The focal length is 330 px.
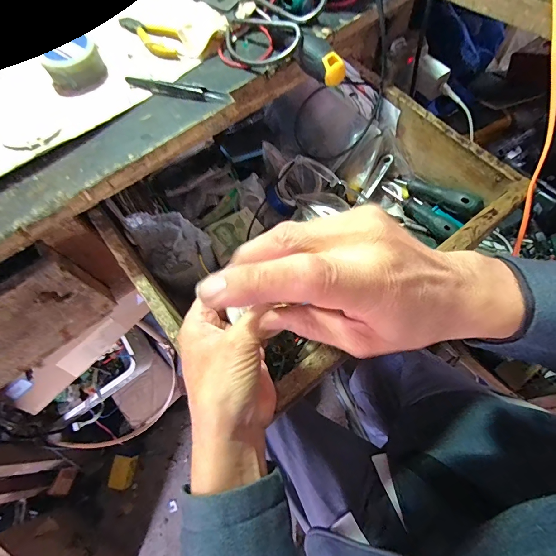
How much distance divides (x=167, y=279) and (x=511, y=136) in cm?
69.6

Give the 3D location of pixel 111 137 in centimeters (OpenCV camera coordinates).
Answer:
(-15.1, -12.7, 30.0)

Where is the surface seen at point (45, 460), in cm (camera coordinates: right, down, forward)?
(-50.9, 40.0, 72.7)

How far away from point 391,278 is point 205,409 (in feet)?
0.493

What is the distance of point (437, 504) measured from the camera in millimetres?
357

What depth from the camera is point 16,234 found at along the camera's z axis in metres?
0.270

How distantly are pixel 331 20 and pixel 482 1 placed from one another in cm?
17.4

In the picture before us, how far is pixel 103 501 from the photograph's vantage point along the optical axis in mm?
912

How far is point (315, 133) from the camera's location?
456 mm

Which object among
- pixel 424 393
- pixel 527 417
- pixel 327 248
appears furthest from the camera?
pixel 424 393

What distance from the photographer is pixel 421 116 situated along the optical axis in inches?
15.76

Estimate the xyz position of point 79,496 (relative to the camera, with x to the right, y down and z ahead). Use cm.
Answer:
(-52.5, 57.8, 87.8)

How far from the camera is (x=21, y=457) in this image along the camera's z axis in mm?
692

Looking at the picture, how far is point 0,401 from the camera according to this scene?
28.08 inches

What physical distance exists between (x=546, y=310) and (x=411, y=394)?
32.2 centimetres

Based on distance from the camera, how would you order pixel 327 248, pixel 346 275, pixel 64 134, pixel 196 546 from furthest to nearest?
pixel 64 134
pixel 196 546
pixel 327 248
pixel 346 275

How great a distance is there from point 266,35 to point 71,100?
0.206 m

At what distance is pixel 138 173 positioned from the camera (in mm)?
300

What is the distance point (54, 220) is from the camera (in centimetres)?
28.1

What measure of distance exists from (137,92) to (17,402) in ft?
2.150

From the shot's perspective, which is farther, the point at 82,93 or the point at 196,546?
the point at 82,93

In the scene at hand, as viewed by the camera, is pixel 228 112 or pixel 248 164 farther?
pixel 248 164

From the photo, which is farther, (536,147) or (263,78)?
(536,147)
